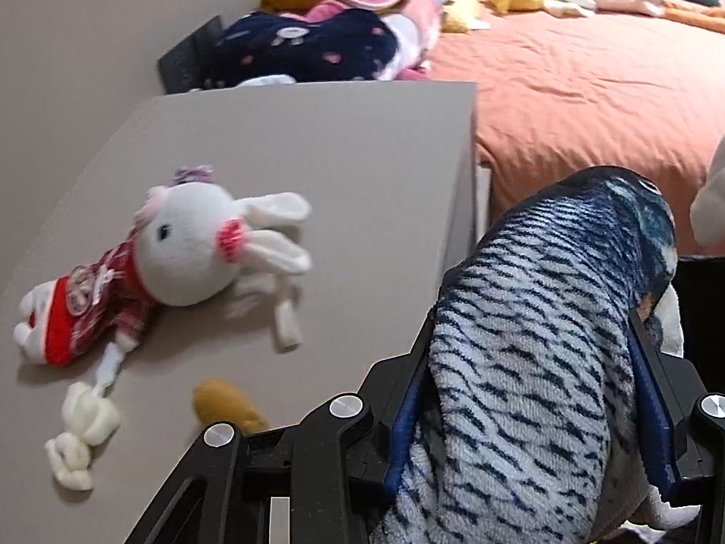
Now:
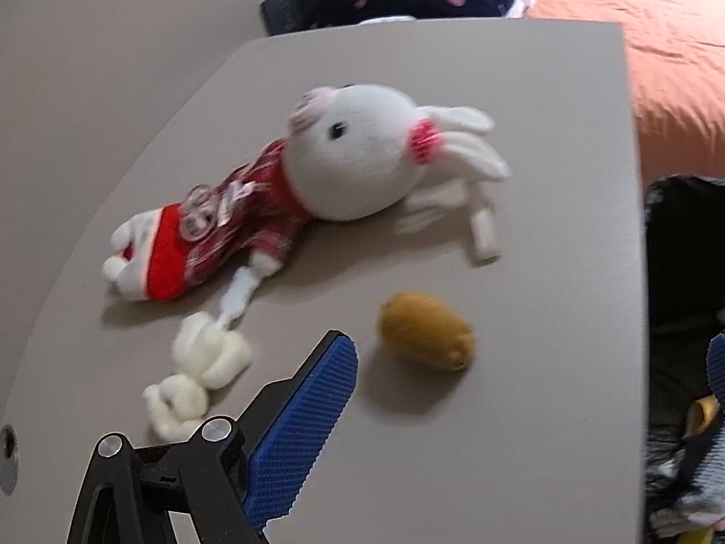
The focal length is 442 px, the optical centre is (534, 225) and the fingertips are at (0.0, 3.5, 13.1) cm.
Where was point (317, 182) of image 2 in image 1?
[154, 275]
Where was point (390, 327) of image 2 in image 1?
[198, 409]
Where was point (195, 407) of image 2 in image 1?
[79, 460]
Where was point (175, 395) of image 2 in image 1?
[65, 449]
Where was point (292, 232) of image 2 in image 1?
[144, 315]
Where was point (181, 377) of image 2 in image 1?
[68, 434]
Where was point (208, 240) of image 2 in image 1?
[86, 316]
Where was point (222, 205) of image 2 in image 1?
[96, 285]
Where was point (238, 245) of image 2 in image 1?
[106, 323]
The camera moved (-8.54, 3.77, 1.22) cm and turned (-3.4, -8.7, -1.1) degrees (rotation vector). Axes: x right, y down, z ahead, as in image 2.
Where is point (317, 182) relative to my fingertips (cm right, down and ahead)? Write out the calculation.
In image 1: (154, 275)
Lens distortion: too large to triangulate
Depth by eye ≈ 21.5 cm
Right of the camera ≈ -11.6 cm
Down from the camera ≈ -2.3 cm
From the fingertips = (right, down, depth) - fingertips = (-11.6, -2.3, 21.5) - (0.0, 3.5, 13.1) = (-11.6, -5.8, 8.4) cm
Between the fingers? no
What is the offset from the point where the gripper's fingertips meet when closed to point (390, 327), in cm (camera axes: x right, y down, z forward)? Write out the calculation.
In image 1: (198, 409)
Lens distortion: too large to triangulate
Depth by eye ≈ 18.3 cm
Right of the camera ≈ -6.3 cm
Down from the camera ≈ 4.5 cm
From the fingertips = (right, down, depth) - fingertips = (-6.3, 4.5, 18.3) - (0.0, 3.5, 13.1) = (-6.3, 1.0, 5.2) cm
Between the fingers? no
